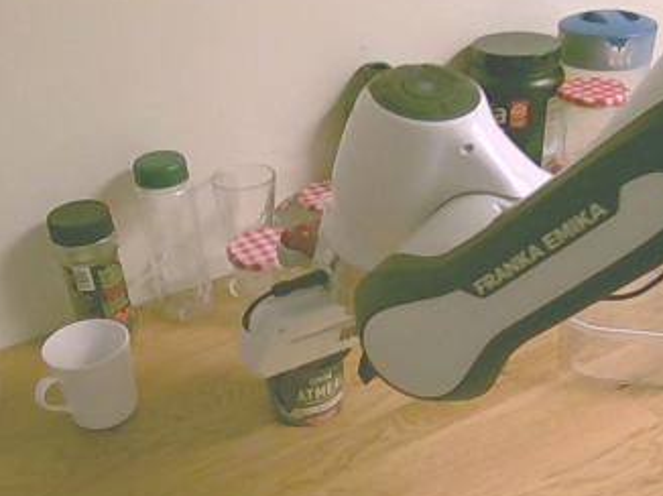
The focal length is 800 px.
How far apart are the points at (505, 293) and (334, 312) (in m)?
0.227
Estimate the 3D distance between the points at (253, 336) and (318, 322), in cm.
5.2
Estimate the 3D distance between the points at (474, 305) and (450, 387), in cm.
5.9
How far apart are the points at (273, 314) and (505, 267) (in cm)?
23.5
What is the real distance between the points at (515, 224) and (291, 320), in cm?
24.3
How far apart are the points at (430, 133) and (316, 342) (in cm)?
22.0
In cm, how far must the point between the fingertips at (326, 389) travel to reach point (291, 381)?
8.3
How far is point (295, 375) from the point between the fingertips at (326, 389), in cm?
8.8
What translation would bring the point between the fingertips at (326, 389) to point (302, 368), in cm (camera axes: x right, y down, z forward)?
-2.1, -2.0, -8.6
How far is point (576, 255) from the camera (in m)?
0.378
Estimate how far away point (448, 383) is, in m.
0.459
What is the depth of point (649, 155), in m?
0.338
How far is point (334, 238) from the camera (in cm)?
56.9
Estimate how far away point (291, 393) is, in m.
0.713
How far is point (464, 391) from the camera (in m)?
0.462
